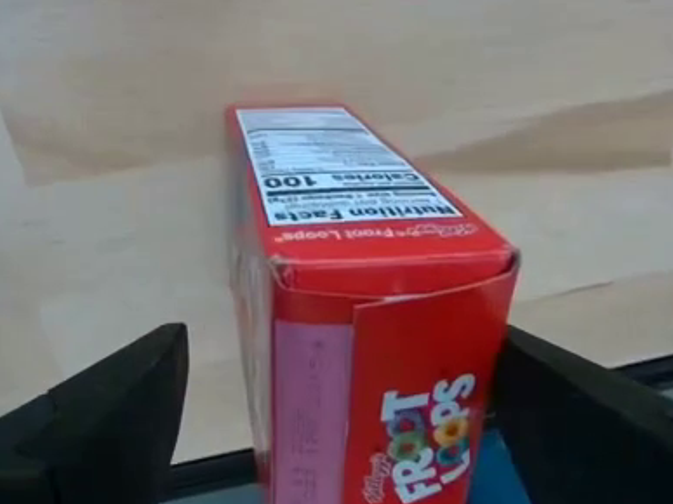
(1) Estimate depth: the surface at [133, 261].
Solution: Somewhere near 20.7 cm.
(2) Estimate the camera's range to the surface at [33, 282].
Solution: It's roughly 20.1 cm from the lens.
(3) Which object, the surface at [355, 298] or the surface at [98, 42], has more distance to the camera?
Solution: The surface at [98, 42] is further.
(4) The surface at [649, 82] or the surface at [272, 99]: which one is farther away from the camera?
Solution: The surface at [649, 82], I'd say.
